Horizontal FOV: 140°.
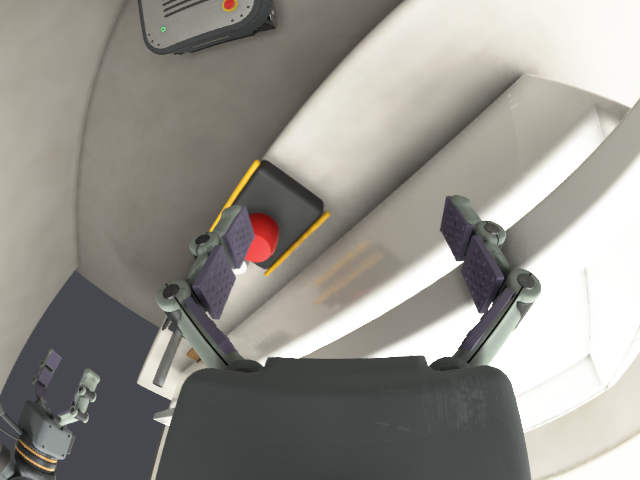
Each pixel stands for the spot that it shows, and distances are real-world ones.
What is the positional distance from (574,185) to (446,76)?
210 mm

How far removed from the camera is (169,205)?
1228mm

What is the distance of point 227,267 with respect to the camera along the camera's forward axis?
0.116 metres

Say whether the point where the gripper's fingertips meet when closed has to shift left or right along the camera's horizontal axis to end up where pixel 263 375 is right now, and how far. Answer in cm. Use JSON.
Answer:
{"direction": "left", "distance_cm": 2.6}

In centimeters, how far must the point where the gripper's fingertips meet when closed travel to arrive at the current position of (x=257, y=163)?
17.5

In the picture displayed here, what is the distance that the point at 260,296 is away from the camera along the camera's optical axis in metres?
0.474

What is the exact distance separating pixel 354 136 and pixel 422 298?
0.692 ft

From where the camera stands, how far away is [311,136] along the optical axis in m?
0.286

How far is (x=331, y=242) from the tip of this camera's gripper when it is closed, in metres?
0.244

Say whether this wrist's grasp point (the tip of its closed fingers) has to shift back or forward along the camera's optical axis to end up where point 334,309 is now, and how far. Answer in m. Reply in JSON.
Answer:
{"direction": "forward", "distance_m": 0.139}

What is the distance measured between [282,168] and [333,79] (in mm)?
124

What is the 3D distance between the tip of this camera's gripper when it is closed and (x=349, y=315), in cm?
15.4

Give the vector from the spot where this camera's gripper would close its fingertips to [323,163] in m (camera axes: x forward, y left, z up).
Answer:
(0.168, 0.010, 0.079)

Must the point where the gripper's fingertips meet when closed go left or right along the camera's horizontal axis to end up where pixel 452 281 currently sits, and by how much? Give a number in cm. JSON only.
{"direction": "right", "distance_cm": 5.6}

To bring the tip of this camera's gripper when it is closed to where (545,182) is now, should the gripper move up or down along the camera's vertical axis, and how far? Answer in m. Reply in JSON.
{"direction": "up", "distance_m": 0.032}

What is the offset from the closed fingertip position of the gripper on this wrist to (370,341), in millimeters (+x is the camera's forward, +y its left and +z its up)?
(12, -17, -75)

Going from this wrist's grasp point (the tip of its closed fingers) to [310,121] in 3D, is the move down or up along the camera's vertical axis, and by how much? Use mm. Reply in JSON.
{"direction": "up", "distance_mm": 120}

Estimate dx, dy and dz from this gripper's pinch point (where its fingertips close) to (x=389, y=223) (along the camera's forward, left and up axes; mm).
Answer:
(145, -63, 5)

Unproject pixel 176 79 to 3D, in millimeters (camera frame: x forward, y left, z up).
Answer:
(828, 592, 662)

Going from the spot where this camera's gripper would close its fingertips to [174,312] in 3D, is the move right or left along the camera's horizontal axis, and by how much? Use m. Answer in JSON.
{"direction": "left", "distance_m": 0.069}
